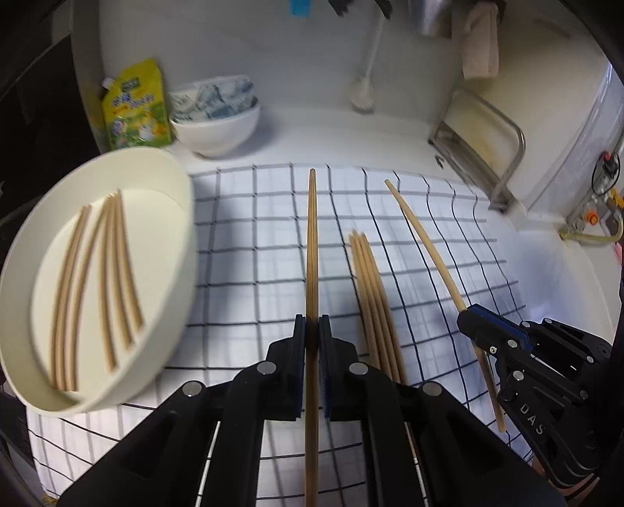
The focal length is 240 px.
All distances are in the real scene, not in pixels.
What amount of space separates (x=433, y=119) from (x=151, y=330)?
1.913ft

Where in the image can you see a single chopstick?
(312,250)

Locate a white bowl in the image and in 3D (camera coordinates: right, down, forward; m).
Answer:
(218, 133), at (-0.120, -0.167, 0.261)

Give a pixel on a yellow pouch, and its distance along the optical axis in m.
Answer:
(137, 105), 0.260 m

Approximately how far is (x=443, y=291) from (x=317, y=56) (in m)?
0.403

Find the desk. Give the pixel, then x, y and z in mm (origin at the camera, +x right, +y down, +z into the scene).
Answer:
(320,133), at (16, -234, 391)

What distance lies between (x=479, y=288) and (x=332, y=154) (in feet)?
0.966

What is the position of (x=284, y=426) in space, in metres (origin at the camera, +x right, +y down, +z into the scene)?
(-0.021, 0.129, 0.153)

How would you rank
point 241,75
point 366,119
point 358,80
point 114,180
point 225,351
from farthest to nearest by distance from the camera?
point 366,119 > point 358,80 > point 241,75 > point 114,180 > point 225,351

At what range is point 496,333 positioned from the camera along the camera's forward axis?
4.38 inches

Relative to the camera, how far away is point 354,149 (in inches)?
14.70

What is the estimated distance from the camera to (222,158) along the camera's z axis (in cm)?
32.2

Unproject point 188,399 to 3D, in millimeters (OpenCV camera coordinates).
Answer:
(-40, 45, 60)

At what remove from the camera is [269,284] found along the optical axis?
219 mm

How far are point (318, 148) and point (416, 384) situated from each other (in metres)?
0.358

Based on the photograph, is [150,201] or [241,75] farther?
[241,75]

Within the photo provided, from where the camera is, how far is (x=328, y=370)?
82 millimetres

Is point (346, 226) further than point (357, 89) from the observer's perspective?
No

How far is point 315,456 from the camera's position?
0.310ft

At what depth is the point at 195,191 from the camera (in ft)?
0.874

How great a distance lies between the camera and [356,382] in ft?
0.246

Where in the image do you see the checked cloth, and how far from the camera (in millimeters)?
[242, 250], 235 millimeters

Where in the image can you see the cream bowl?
(183,218)
